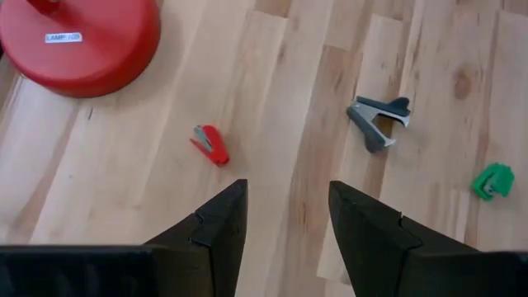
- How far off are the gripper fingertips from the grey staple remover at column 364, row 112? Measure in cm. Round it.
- Around 18 cm to the grey staple remover at column 364, row 112.
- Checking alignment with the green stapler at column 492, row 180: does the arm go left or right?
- From what I can see, right.
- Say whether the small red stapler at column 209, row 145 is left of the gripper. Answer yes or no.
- yes
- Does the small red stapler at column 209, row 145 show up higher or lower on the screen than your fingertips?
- The small red stapler at column 209, row 145 is higher in the camera image.
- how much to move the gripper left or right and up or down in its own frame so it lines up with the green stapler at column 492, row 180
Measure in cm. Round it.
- The sideways and vertical offset from the gripper's axis to the green stapler at column 492, row 180 is 20 cm right and 6 cm down.
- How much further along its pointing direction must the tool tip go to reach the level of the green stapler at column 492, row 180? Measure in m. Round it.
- Roughly 0.13 m.
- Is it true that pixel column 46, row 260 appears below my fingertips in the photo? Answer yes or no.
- Yes.
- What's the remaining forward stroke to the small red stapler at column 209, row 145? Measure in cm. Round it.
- Something like 14 cm.
